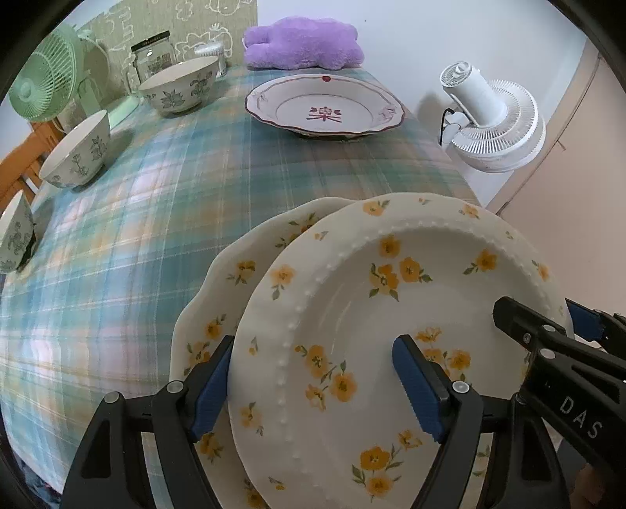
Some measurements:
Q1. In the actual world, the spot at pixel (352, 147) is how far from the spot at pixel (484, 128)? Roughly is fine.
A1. 439 millimeters

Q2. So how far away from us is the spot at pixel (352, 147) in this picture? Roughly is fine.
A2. 218 millimeters

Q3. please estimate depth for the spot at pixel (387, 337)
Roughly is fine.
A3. 120 millimeters

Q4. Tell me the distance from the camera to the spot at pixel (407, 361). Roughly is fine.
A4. 95 millimeters

